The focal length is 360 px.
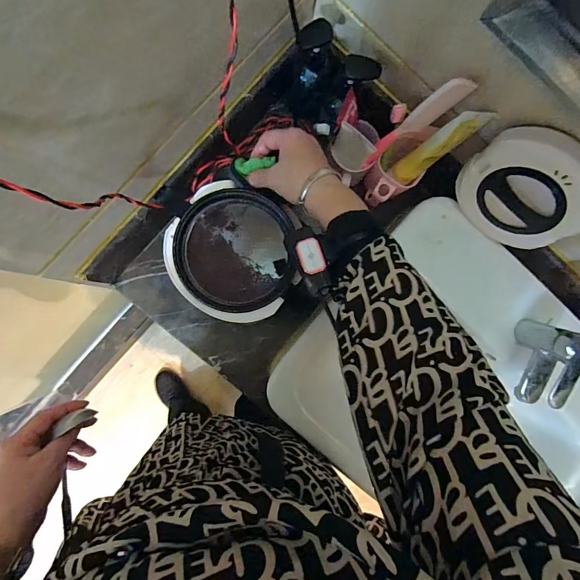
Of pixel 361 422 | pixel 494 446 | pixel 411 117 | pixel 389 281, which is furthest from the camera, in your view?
pixel 411 117

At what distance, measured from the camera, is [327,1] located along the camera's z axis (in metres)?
0.525

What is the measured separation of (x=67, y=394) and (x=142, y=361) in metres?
0.246

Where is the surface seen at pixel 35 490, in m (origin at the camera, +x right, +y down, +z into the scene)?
(-0.251, 0.198, 0.359)

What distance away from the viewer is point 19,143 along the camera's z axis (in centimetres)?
29.9

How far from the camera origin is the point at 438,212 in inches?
22.32

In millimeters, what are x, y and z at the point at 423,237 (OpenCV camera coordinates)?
(213, -82, 578)

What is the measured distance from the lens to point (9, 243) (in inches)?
14.67

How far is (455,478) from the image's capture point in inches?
8.41

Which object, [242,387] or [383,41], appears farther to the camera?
[242,387]

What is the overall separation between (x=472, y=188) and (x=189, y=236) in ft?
1.308

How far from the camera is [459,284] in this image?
0.571 meters

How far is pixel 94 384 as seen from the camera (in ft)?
3.977

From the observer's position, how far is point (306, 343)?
57.4 cm

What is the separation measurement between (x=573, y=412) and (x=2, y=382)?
1.801 metres

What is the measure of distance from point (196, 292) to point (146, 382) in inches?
38.93

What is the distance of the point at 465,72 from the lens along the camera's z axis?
0.459 m

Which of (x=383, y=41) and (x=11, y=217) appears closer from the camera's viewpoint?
(x=11, y=217)

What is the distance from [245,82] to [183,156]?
0.141 metres

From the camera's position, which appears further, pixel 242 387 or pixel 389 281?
pixel 242 387

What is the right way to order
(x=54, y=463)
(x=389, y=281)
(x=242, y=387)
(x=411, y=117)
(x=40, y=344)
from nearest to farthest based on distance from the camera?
(x=389, y=281) → (x=54, y=463) → (x=411, y=117) → (x=242, y=387) → (x=40, y=344)

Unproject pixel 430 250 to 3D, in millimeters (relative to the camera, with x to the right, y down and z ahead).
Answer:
(224, -62, 577)

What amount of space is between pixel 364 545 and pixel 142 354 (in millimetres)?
1262
